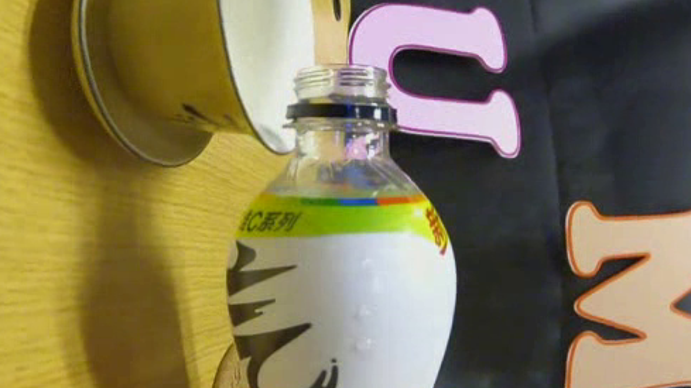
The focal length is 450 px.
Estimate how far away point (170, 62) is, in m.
0.108
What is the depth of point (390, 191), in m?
0.114
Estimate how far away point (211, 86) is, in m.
0.110
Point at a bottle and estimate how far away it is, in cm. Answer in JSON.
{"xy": [339, 281], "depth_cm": 10.0}
